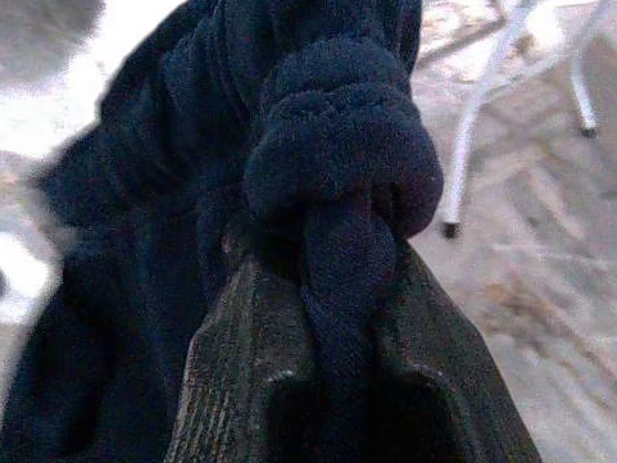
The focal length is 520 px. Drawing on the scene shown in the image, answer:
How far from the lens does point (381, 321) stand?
6.7 centimetres

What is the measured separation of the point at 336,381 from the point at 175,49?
8.7cm

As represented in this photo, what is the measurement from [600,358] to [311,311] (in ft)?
3.87

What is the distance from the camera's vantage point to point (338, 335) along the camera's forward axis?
0.07 metres

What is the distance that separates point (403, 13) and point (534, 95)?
46.17 inches

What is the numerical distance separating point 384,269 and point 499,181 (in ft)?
3.43

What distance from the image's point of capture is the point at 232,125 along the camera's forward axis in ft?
0.36

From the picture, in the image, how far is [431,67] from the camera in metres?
1.04

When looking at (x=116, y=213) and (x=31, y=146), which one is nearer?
(x=116, y=213)

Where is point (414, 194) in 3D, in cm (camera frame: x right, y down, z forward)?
(1.5, -0.5, 7.5)

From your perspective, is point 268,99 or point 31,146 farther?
point 31,146

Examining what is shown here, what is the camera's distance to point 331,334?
6.7cm

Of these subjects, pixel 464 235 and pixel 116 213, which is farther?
pixel 464 235

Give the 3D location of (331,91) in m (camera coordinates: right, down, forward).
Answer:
(0.003, -0.020, 0.073)

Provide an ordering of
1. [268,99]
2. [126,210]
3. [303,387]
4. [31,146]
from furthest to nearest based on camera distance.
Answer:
[31,146]
[126,210]
[268,99]
[303,387]

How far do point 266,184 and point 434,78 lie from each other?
1.04m

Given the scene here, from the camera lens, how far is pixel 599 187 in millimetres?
1155

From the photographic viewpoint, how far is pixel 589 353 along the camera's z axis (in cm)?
105.9

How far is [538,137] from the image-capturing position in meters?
1.11

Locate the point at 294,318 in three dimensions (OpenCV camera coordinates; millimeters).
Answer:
(-2, 11, 66)

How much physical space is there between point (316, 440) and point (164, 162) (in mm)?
79

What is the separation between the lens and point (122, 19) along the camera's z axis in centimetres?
80.6

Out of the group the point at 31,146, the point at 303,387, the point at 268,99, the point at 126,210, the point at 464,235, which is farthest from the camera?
the point at 464,235
